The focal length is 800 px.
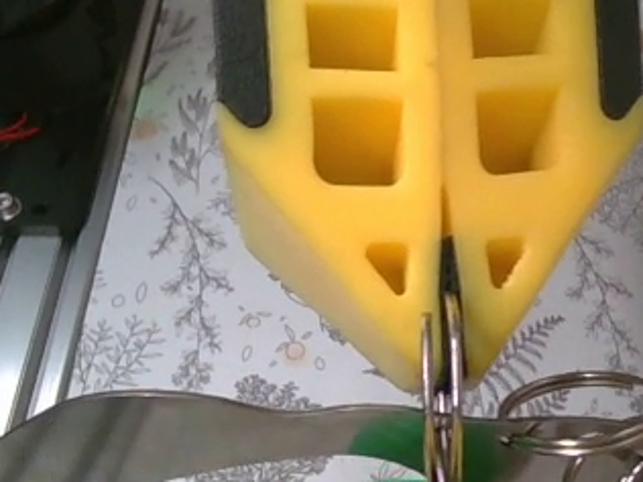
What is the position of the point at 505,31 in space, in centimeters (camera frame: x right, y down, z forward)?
(2.3, -2.6, 9.6)

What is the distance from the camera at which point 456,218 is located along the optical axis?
0.090m

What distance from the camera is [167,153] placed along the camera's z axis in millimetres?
458

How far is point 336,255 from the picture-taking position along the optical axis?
9.0cm

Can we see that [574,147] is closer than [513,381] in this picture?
Yes

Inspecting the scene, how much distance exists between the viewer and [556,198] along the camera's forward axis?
0.091 meters

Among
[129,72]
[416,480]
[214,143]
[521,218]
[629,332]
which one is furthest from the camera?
[129,72]

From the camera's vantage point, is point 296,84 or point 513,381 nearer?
point 296,84

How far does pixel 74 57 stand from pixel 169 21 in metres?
0.099

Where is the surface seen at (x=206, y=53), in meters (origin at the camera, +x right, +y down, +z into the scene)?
(-0.069, -0.115, 0.501)

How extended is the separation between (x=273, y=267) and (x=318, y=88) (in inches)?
1.09

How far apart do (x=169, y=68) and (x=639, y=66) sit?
16.89 inches

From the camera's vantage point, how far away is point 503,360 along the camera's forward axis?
37.6cm

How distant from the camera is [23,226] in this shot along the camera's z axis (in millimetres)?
425

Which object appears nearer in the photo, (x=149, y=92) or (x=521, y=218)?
(x=521, y=218)

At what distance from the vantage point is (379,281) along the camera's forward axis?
0.296 ft

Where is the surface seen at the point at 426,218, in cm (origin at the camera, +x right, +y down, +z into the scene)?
(1.2, -0.3, 9.0)

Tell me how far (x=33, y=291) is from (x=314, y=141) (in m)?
0.348

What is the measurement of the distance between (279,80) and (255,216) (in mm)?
18

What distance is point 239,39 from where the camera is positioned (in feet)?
0.300

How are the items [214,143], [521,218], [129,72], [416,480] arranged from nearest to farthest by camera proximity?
[521,218]
[416,480]
[214,143]
[129,72]

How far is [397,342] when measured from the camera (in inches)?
3.56
